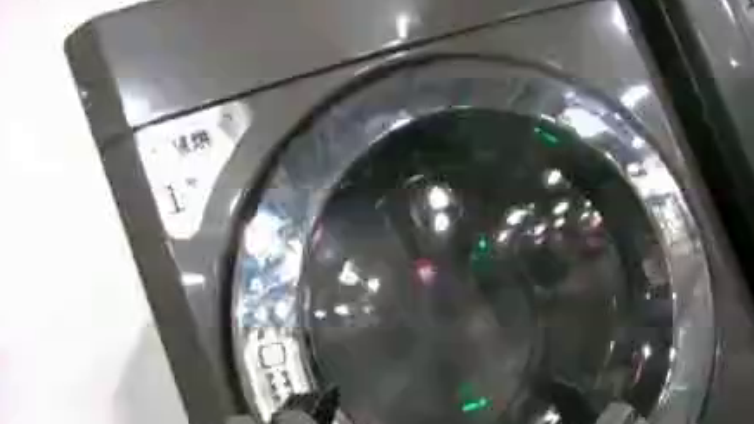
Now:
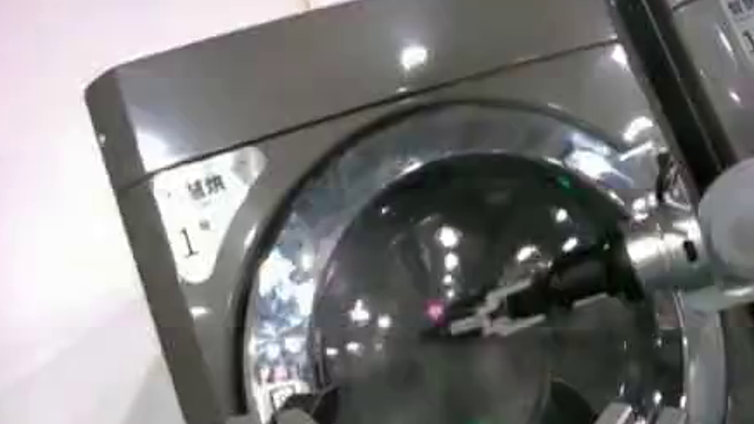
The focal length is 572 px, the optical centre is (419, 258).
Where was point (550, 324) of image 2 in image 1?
[541, 284]
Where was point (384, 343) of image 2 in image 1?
[374, 305]
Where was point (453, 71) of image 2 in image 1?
[444, 25]
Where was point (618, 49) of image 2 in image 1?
[613, 4]
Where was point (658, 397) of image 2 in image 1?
[647, 350]
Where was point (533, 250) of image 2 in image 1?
[525, 210]
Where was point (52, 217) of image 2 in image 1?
[38, 181]
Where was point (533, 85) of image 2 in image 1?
[525, 40]
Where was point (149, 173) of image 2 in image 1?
[133, 128]
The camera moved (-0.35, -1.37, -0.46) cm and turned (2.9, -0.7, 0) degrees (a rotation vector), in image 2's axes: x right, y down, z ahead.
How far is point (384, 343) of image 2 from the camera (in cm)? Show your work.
Same point in image 1: (374, 305)
Lens distortion: small
Without the rotation = (374, 305) rotated by (-2.9, 0.7, 0) degrees = (381, 334)
Disparity in y = 334 − 343 = -9 px, too small to triangulate
Depth by eye ≈ 62.0 cm
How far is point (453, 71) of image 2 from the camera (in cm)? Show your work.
Same point in image 1: (444, 25)
Lens distortion: small
Without the rotation = (444, 25) rotated by (-2.9, 0.7, 0) degrees = (450, 58)
Disparity in y = 58 − 71 = -13 px
Pixels from centre = 58 − 258 = -200 px
Depth = (focal length × move down − pixels from centre × move ahead) / disparity = (572 × (-1.37) − (-200) × (-0.46)) / (-13) = (-783.64 − 92) / (-13) = -875.64 / (-13) = 67.4 cm
